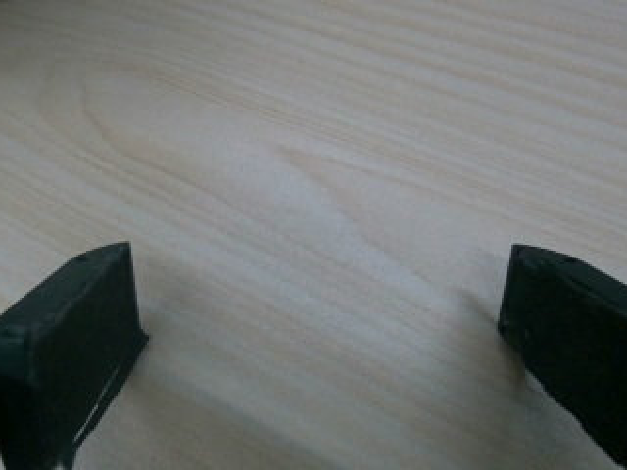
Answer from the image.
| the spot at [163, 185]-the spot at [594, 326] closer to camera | The spot at [594, 326] |
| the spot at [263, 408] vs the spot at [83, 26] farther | The spot at [83, 26] |
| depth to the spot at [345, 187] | 4.7 inches |
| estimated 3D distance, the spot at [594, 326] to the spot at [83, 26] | 6.6 inches |
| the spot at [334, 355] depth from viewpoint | 3.9 inches |
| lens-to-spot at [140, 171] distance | 4.6 inches |
